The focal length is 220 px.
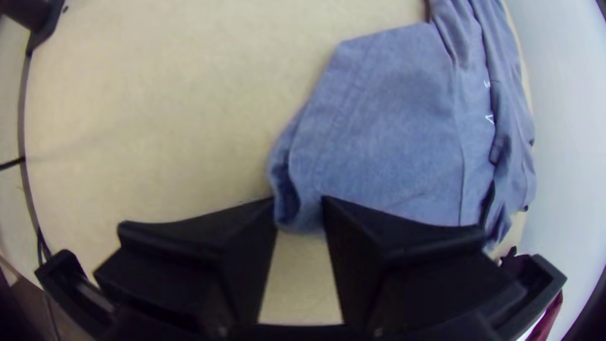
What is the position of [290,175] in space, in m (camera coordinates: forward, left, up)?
(0.107, 0.006, -0.015)

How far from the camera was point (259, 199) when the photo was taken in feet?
0.359

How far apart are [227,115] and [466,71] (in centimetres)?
19.5

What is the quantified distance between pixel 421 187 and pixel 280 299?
0.122 meters

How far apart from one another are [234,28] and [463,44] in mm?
182

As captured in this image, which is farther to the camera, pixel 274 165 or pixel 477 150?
pixel 477 150

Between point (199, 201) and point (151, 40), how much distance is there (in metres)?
0.094

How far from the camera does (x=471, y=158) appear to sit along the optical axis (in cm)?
15.0

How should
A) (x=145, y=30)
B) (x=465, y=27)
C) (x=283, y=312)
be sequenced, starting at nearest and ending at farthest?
(x=145, y=30) < (x=283, y=312) < (x=465, y=27)

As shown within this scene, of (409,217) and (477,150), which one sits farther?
(477,150)

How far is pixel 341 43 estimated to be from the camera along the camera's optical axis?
0.118 metres

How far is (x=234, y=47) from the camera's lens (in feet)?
0.339

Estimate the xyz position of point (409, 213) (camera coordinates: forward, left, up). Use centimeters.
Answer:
(13.2, -7.3, -4.7)

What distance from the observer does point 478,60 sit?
0.155 metres

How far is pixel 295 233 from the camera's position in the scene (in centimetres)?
11.6

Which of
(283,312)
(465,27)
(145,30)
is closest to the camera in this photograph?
(145,30)

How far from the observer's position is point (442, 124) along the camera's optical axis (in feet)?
0.447

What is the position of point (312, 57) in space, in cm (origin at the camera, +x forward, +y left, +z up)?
(11.6, -0.5, 5.0)

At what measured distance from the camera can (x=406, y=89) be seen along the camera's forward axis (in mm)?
122

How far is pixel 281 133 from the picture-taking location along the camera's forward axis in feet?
0.369

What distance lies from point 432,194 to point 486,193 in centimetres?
11.1

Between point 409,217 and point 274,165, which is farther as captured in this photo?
point 409,217

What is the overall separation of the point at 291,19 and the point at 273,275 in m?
0.152
